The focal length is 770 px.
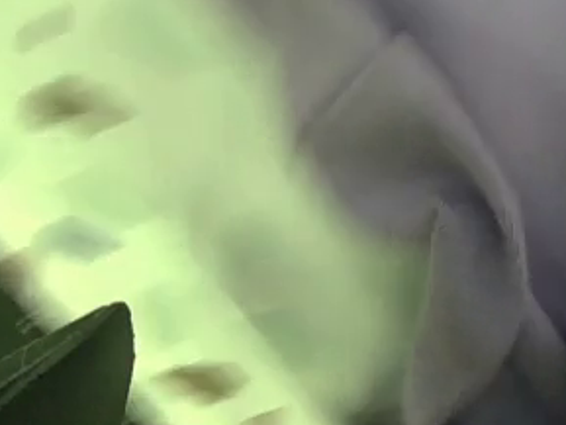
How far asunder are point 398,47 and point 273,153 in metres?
0.035

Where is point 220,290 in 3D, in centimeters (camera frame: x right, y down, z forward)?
(-1.4, 1.8, 18.0)

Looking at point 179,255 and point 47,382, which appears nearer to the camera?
point 47,382

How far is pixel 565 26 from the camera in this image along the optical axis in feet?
0.423

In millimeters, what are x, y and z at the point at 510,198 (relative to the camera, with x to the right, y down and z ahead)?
(43, -3, 144)

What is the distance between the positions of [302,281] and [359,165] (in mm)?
32

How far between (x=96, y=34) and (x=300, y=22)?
0.044 metres

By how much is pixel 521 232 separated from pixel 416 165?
2.4cm

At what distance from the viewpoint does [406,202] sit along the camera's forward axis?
153 mm

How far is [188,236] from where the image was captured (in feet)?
0.576

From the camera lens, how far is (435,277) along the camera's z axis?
0.153 meters

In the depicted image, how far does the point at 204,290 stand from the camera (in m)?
0.181

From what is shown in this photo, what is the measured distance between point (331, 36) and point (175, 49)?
0.107 feet

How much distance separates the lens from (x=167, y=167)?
0.170 metres

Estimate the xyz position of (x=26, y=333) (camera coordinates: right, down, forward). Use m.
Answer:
(-0.065, 0.031, 0.203)

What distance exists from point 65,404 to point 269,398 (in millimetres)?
79

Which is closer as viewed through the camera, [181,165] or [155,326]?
[181,165]

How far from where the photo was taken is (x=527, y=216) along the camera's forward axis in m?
0.147

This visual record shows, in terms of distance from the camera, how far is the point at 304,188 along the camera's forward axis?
16.0 centimetres

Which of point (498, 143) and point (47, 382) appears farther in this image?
point (498, 143)

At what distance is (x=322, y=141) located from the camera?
0.154 metres

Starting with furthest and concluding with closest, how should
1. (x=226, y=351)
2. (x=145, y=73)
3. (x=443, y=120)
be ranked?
(x=226, y=351) → (x=145, y=73) → (x=443, y=120)

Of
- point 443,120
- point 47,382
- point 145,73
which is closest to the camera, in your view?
point 47,382
